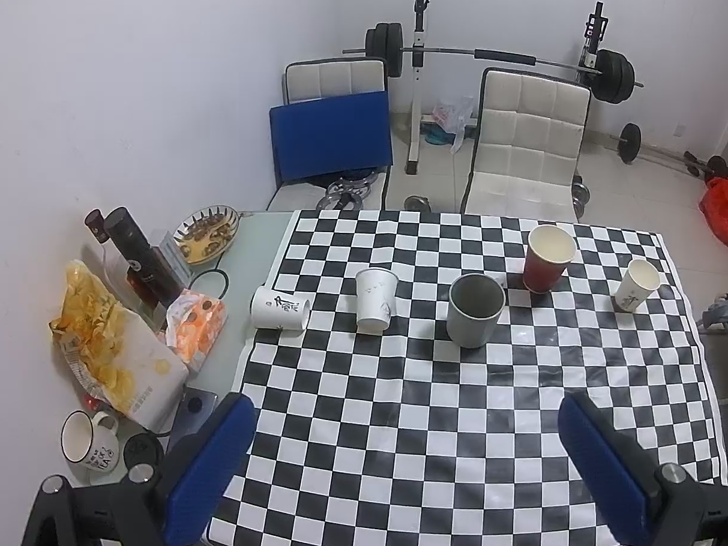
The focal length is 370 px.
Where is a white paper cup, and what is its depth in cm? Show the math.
Position in the image: (374, 299)
Endpoints: (376, 267), (376, 335)
Size in pixels = 335 - 267 = 68 px
Actual size ≈ 11.4 cm
Distance from the camera = focal length * actual size / size in pixels = 370 * 11.4 / 68 = 62.0 cm
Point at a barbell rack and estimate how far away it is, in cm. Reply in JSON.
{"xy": [416, 56], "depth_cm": 179.4}
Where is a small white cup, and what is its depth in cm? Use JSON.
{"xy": [637, 284], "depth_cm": 58.4}
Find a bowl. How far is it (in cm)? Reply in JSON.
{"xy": [207, 242], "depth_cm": 75.1}
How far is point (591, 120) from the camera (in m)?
2.314
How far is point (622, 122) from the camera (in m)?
2.269
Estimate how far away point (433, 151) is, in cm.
225.4
